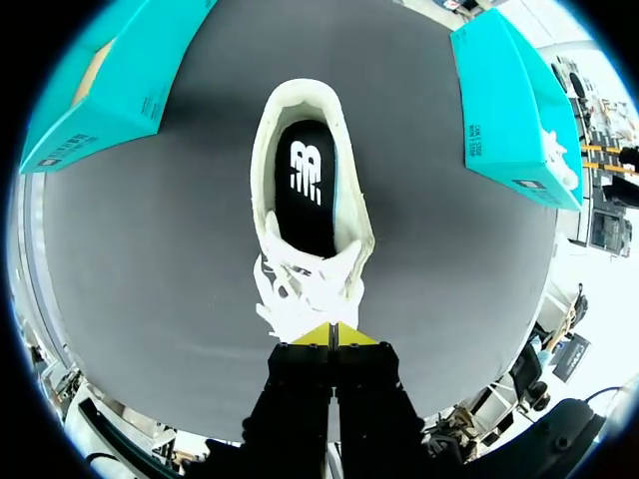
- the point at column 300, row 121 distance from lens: 0.164 meters
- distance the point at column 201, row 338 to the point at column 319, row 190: 0.257 meters
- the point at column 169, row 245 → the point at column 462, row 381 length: 0.716 meters
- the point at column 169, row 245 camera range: 0.198 meters
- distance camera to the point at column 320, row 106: 0.112 meters
